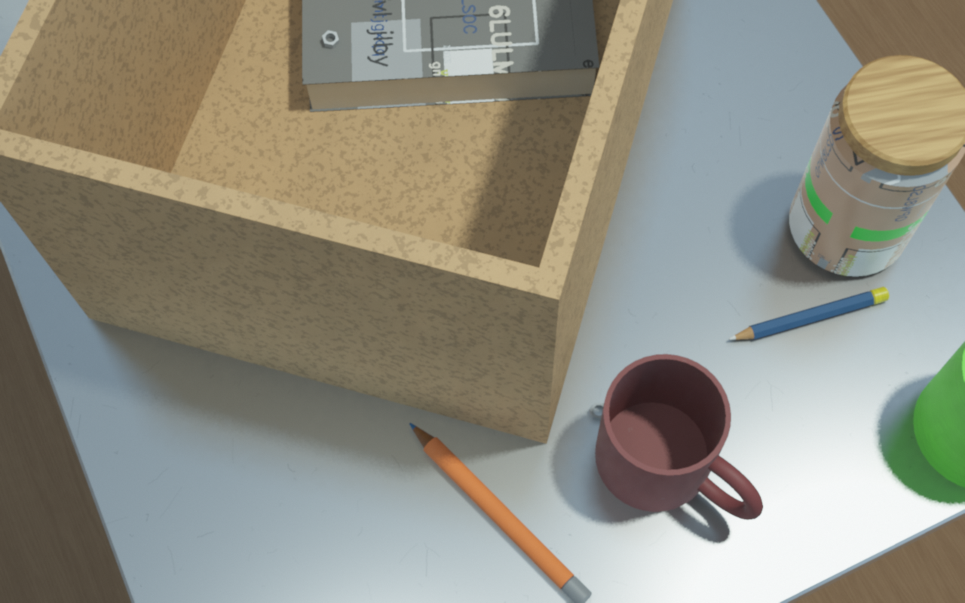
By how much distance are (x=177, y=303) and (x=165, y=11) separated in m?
0.18

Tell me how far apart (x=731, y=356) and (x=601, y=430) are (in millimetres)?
124

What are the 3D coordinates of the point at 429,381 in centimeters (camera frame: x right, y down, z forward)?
(-3.0, 4.5, 76.0)

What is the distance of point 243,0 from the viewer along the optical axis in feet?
3.05

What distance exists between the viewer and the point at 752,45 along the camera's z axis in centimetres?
91.3

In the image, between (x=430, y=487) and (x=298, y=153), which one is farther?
(x=298, y=153)

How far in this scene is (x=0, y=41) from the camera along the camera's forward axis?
927 millimetres

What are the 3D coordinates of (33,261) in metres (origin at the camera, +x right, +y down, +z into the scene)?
(-0.290, -0.026, 0.859)

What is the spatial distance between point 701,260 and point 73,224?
38.6cm

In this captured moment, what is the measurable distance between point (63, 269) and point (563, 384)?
30.4 cm

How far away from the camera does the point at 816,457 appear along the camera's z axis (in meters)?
0.80

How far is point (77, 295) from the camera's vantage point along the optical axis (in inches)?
31.74

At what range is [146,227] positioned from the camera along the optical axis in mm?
669

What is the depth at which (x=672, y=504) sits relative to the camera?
2.544 feet

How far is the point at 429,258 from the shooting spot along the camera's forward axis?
611 millimetres

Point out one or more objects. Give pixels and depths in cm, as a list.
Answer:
- pencil (813,313): 82.5 cm
- mug (669,434): 80.1 cm

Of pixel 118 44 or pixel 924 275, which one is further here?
pixel 924 275
